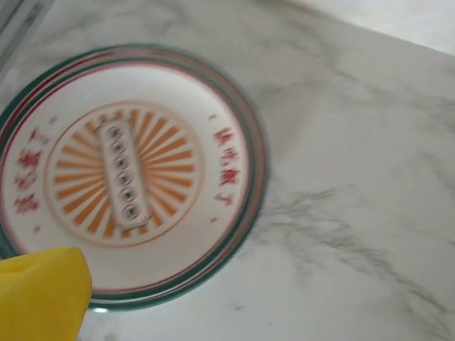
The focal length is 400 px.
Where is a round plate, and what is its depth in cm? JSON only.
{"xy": [126, 157], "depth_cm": 30.5}
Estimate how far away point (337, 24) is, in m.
0.393
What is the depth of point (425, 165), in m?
0.351
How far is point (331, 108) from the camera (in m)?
0.359
